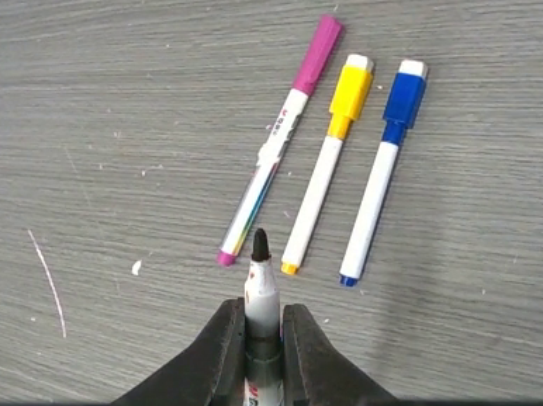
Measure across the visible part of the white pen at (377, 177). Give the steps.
True size ≈ 11.1 cm
Opposite edges: (342, 285), (417, 61)
Size in pixels = √((417 - 342)² + (285 - 61)²) = 236 px
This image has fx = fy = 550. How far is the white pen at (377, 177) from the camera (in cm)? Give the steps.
Distance = focal length × true size / size in pixels = 550 × 11.1 / 236 = 25.9 cm
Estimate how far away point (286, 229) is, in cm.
29.2
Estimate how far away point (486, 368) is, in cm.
24.6
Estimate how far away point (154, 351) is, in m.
0.324
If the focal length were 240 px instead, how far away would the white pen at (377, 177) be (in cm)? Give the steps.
Distance = focal length × true size / size in pixels = 240 × 11.1 / 236 = 11.3 cm
